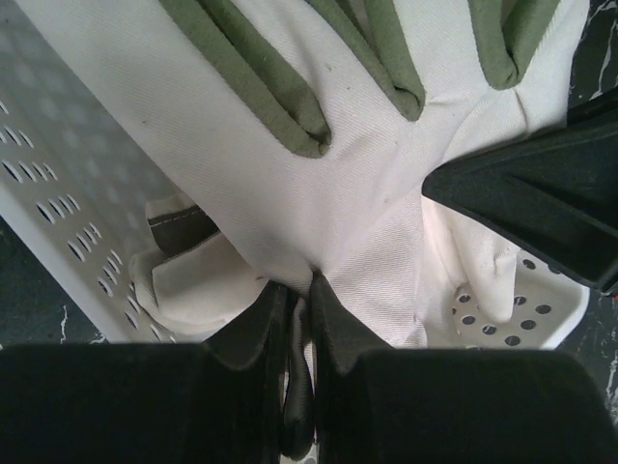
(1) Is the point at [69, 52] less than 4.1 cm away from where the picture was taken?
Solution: no
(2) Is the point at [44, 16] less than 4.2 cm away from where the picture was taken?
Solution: no
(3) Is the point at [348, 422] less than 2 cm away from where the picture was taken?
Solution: no
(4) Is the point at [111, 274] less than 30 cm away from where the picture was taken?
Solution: yes
